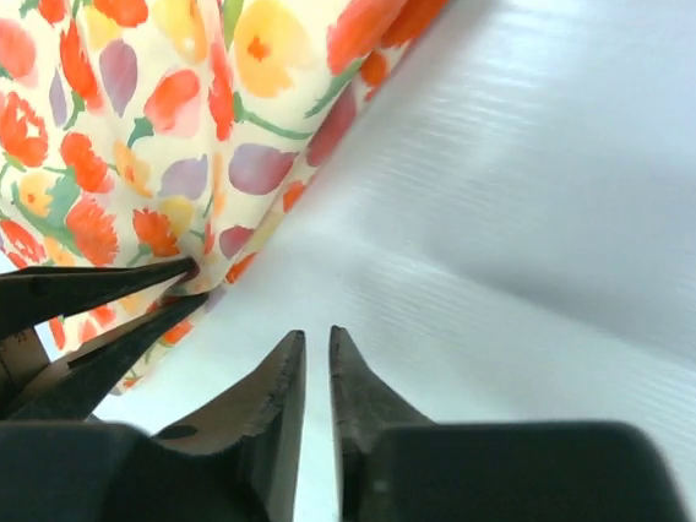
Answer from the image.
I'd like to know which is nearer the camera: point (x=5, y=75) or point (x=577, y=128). Point (x=577, y=128) is closer.
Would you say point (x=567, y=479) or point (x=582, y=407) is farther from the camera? The more distant is point (x=582, y=407).
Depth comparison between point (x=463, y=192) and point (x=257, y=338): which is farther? My answer is point (x=257, y=338).
